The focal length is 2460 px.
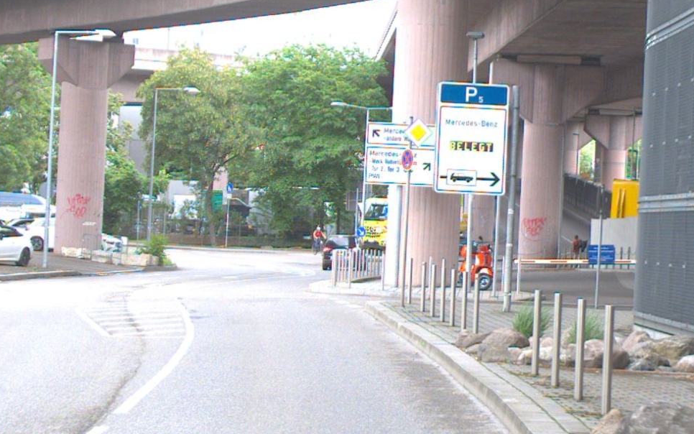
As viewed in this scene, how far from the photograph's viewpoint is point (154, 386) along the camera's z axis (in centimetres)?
2505

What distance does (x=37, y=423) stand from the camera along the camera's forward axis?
19.9 meters

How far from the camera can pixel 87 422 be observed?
1993cm

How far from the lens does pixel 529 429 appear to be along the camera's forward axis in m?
20.2

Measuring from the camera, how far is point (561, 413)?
787 inches

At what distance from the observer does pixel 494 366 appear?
27523 millimetres

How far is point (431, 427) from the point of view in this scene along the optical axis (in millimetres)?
20532
